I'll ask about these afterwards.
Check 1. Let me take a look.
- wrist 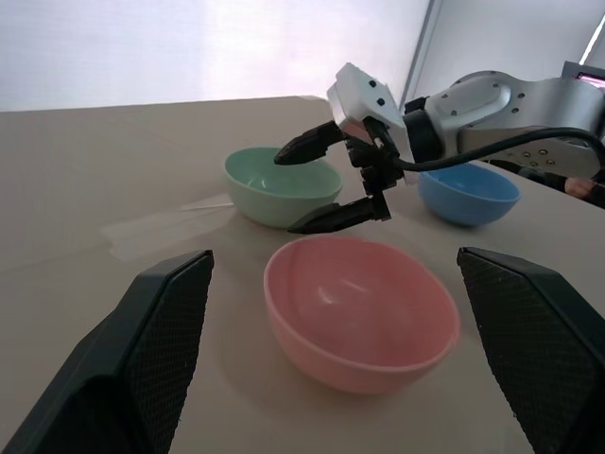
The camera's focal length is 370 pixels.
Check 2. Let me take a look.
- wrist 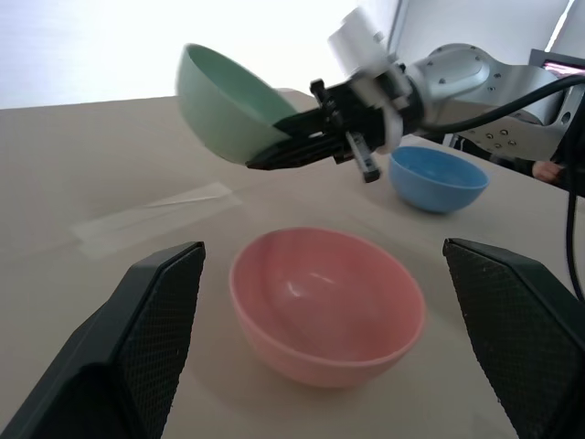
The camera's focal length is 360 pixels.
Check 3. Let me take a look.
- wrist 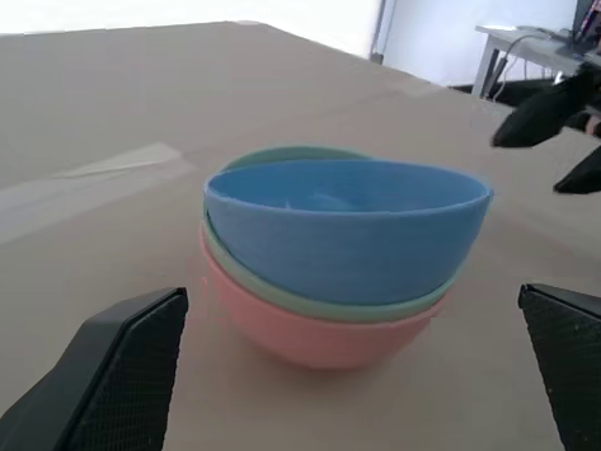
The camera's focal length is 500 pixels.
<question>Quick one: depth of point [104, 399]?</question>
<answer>approx. 63mm</answer>
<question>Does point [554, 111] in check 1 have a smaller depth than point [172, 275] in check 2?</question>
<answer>nope</answer>
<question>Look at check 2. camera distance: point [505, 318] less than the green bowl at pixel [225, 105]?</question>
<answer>yep</answer>
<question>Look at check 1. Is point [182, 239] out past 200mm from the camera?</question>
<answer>yep</answer>
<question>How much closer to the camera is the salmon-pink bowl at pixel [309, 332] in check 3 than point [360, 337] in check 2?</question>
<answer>61mm</answer>
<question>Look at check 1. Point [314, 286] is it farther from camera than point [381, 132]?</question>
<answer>yep</answer>
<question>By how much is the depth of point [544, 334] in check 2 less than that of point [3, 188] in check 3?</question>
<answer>295mm</answer>
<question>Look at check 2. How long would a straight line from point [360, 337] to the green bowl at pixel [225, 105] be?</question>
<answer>approx. 195mm</answer>
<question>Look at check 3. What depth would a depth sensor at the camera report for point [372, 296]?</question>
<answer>approx. 196mm</answer>
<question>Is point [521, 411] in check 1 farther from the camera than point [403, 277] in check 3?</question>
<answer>nope</answer>
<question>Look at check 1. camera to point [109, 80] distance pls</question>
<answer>approx. 793mm</answer>
